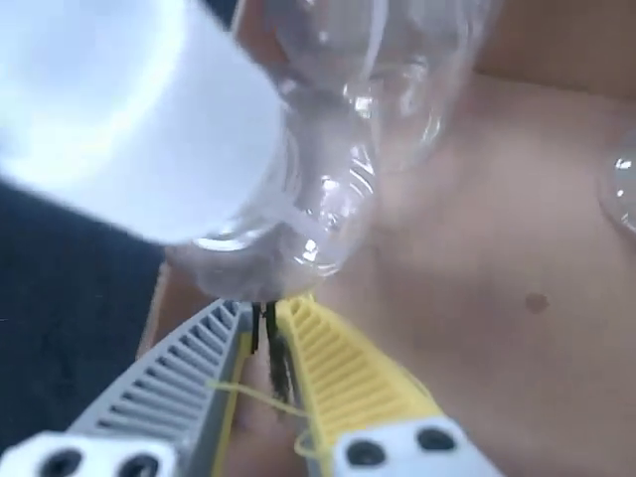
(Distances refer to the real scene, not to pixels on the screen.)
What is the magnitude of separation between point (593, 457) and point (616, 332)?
1.54 inches

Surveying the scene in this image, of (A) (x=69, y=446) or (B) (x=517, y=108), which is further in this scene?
(B) (x=517, y=108)

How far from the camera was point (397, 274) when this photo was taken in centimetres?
15.5

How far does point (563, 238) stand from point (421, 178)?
4.8 cm

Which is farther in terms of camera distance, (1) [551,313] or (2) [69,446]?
(1) [551,313]

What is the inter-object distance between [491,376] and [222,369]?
9.3 cm

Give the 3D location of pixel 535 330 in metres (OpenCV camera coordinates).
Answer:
(0.073, 0.031, 0.144)

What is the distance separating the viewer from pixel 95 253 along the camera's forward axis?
0.18m

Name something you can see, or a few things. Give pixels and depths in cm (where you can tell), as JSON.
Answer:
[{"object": "box", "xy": [497, 299], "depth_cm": 14.8}, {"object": "capped bottle", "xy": [328, 179]}]

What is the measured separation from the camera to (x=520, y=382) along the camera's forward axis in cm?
14.4

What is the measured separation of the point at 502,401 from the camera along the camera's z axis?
0.14m

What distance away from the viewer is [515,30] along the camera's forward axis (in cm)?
12.8

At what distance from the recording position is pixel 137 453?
0.234 ft

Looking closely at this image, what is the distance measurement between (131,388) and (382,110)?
0.12 metres

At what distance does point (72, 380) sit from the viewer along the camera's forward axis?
18.1 centimetres

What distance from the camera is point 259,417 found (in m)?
0.16

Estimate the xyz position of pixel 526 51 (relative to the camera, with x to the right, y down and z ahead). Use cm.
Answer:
(6.6, -5.4, 13.5)
